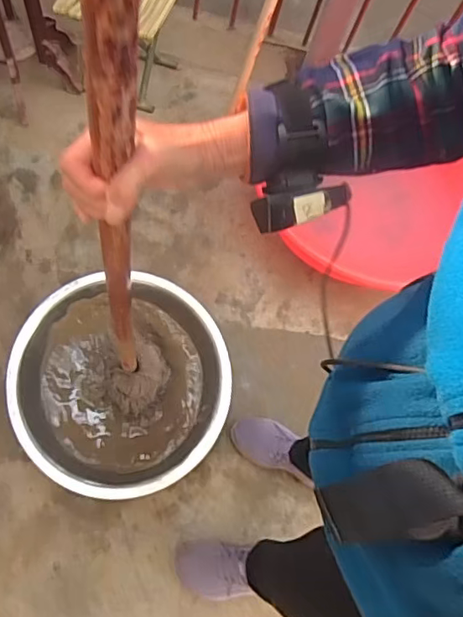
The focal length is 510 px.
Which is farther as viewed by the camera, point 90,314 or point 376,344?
point 90,314

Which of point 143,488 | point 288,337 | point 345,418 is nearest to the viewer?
point 345,418

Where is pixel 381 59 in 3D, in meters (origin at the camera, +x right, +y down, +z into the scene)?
(0.101, -0.174, 0.350)

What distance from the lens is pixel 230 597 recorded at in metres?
1.095

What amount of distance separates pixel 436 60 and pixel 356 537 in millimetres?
300

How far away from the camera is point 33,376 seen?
3.729 feet

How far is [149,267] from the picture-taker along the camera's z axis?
134.5 centimetres

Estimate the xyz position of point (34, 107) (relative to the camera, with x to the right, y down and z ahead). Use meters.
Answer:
(-0.608, -0.622, 1.415)

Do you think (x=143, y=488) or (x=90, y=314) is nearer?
(x=143, y=488)

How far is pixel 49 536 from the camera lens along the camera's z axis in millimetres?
1095

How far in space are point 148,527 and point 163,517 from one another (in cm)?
3.8

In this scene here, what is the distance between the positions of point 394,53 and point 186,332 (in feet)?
3.129

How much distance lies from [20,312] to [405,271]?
0.929m

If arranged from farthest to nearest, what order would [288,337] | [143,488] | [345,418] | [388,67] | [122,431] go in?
[288,337], [122,431], [143,488], [345,418], [388,67]

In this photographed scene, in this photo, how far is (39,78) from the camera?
1.410 meters

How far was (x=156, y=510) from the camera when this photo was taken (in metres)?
1.170

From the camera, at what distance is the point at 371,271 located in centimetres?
125.3

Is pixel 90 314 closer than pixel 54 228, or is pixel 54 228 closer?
pixel 90 314

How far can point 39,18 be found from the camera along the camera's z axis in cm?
125.2

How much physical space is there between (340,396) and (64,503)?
864 mm

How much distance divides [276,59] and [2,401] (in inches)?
51.25

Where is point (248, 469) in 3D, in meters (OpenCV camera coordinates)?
(0.022, 0.346, 1.229)

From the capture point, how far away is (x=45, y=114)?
142.4 cm
